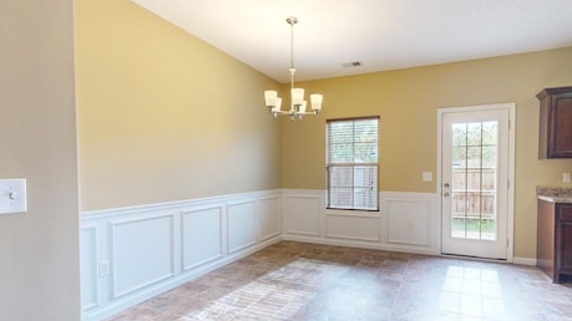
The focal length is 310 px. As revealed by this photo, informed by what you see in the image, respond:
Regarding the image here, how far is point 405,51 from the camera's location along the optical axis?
3.95m

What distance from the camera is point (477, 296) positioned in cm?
280

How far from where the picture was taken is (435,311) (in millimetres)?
2543

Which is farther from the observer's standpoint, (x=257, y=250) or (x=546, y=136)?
(x=257, y=250)

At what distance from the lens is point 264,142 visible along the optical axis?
16.6 ft

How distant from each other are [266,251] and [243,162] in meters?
1.42

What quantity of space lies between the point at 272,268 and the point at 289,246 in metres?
1.05

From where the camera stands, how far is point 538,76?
372 cm

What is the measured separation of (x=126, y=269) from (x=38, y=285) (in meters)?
2.06

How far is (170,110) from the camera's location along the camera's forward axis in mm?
3448

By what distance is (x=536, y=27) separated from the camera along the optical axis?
10.4ft

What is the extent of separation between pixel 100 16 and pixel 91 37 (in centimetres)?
22

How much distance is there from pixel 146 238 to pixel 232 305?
1.09 m

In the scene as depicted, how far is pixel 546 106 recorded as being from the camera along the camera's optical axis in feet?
11.3

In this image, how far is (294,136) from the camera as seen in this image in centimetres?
543

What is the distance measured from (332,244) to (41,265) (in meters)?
4.34

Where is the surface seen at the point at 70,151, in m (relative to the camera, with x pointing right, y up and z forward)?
(-0.77, 0.03, 1.21)

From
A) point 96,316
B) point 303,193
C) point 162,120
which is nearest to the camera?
point 96,316

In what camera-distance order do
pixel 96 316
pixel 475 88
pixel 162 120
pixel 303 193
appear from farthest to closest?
pixel 303 193, pixel 475 88, pixel 162 120, pixel 96 316

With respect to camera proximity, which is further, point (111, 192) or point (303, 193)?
point (303, 193)

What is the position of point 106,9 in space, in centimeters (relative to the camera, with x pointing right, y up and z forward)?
(-151, 129, 291)

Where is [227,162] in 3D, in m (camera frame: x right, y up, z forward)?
(-0.76, -0.04, 4.26)
